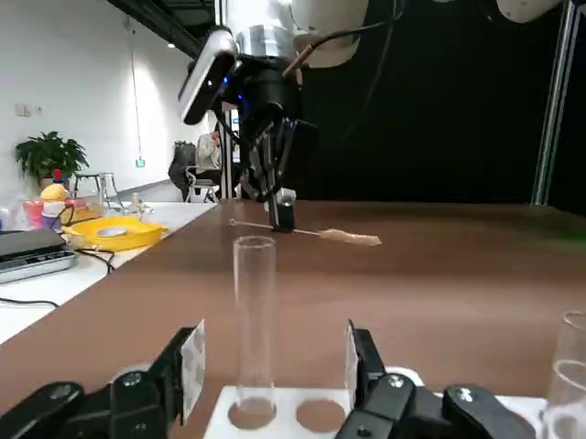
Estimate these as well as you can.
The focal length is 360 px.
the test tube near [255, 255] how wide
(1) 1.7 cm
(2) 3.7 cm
(1) 1.7 cm
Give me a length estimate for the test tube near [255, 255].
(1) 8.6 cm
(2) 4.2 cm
(1) 8.6 cm
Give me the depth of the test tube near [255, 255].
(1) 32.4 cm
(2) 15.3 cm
(2) 15.3 cm
